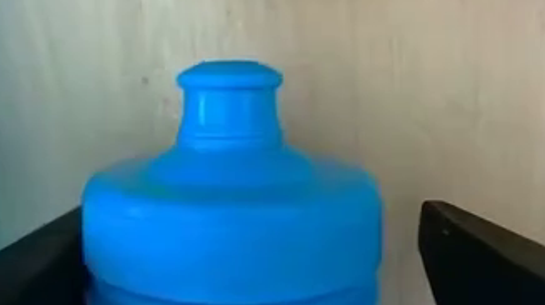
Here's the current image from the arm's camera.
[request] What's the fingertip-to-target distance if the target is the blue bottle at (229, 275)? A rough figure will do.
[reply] 4 cm
